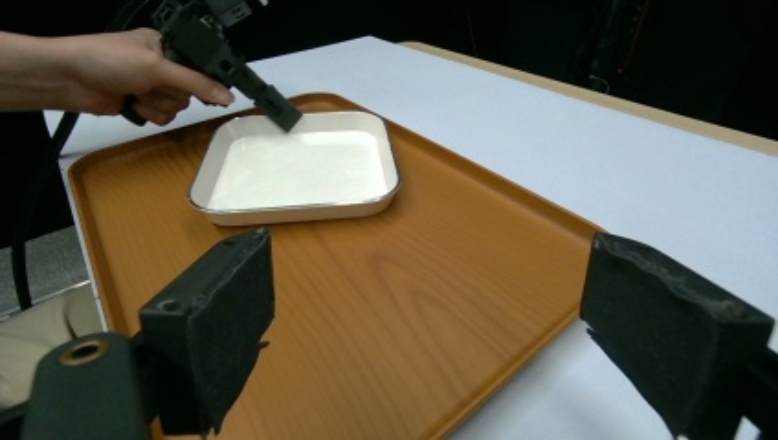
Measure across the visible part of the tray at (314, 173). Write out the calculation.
Physical span ≈ 15.7 cm
Opposite edges: (199, 172), (395, 163)
Span in pixels = √((395 − 199)² + (172 − 163)²) = 196 px
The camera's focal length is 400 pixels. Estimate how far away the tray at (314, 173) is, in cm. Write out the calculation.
Depth = focal length × physical span / span in pixels = 400 × 15.7 / 196 = 32.0 cm
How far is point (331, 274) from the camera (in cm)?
24.6
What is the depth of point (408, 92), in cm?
50.0
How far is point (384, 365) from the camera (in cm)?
19.7
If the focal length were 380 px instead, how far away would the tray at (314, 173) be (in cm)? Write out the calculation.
Depth = focal length × physical span / span in pixels = 380 × 15.7 / 196 = 30.4 cm
